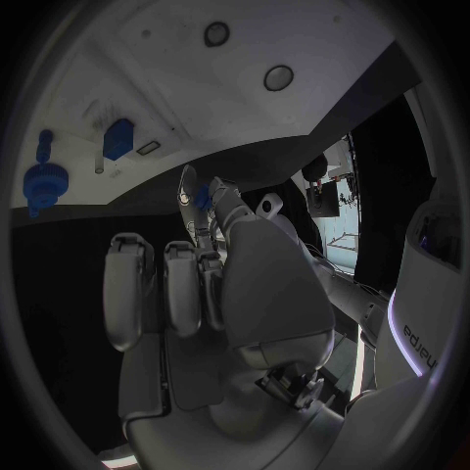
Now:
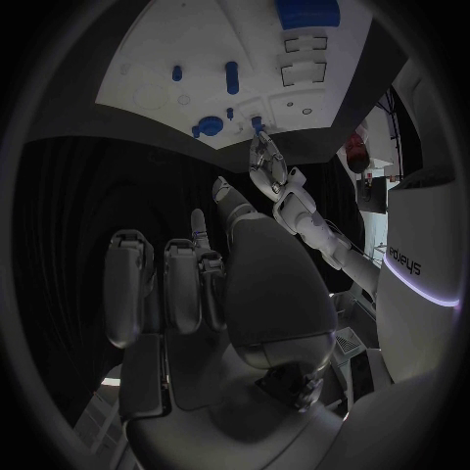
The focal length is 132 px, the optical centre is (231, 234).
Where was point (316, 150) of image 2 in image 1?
[271, 172]
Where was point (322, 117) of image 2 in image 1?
[307, 107]
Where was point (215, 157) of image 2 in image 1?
[118, 210]
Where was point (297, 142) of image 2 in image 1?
[242, 166]
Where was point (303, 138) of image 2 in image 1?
[253, 159]
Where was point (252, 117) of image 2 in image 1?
[107, 129]
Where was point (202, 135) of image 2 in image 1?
[57, 198]
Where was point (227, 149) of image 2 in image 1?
[126, 198]
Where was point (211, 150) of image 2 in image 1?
[101, 206]
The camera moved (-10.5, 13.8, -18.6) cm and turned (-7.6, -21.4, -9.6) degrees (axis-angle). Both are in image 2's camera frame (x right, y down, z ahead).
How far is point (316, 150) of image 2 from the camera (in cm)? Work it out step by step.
Match in image 1: (271, 172)
Lens distortion: too large to triangulate
Depth ≈ 46.7 cm
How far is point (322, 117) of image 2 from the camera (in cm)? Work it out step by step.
Match in image 1: (307, 107)
Lens distortion: too large to triangulate
Depth ≈ 23.3 cm
